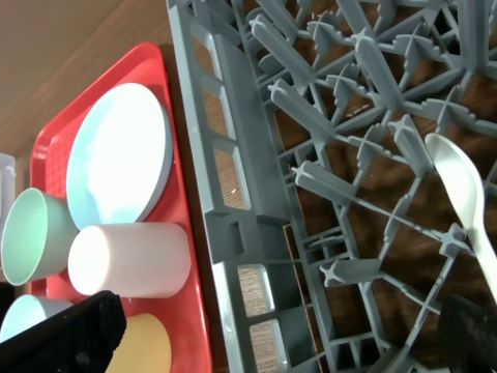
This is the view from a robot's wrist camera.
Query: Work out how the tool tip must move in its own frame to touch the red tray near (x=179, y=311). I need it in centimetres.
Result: left 9.5, then down 16.9, then forward 16.6
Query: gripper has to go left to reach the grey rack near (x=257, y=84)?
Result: Yes
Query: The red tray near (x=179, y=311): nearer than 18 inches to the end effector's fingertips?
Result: Yes
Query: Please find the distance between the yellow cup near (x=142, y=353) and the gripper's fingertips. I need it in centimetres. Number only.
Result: 25.6
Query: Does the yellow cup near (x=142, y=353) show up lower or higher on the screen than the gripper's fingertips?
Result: Lower
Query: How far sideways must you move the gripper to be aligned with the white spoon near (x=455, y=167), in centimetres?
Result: right 9.4
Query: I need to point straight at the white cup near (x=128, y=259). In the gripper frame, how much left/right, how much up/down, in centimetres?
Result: left 12.3, then down 9.7
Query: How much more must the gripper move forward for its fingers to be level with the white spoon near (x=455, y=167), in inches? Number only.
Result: 3.8
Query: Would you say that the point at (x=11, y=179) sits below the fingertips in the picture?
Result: No
